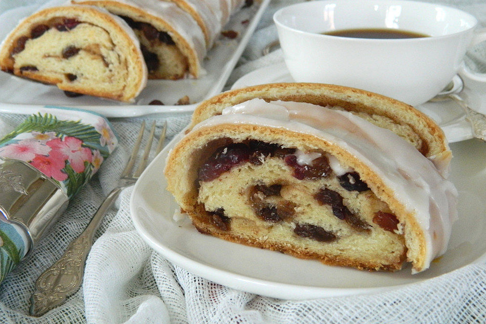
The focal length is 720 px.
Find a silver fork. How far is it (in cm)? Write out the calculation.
Position in the image: (83, 244)
Edge pixels: (36, 315), (165, 124)
Span in the image = √((165 - 36)² + (315 - 124)²) = 230 px
True span ≈ 10.2 cm
Distance from the camera = focal length × true span / span in the image = 720 × 10.2 / 230 = 31.9 cm
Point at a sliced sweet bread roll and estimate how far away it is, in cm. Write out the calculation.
Position in the image: (314, 179)
Edge pixels: (172, 149), (456, 212)
Span in the image = √((456 - 172)² + (212 - 149)²) = 291 px
True span ≈ 11.8 cm
Distance from the camera = focal length × true span / span in the image = 720 × 11.8 / 291 = 29.2 cm
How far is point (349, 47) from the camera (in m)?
0.353
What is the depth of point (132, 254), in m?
0.316
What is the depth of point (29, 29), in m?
0.457
